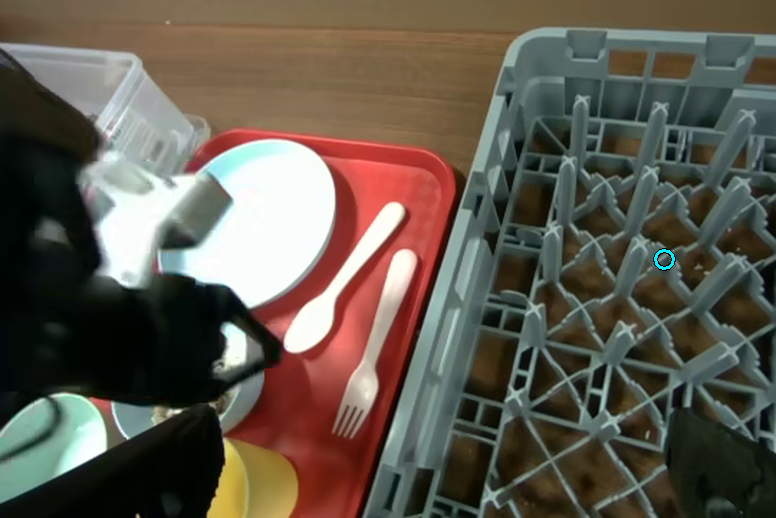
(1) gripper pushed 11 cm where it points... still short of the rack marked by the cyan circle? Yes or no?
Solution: Yes.
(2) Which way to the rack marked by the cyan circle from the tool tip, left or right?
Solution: Right.
